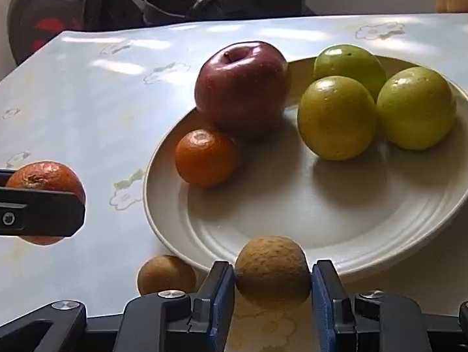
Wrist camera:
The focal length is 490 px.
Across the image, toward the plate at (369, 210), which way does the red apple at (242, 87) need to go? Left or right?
right

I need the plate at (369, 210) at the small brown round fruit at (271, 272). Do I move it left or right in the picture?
left

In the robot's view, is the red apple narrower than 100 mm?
Yes.

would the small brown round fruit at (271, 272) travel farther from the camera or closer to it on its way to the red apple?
farther

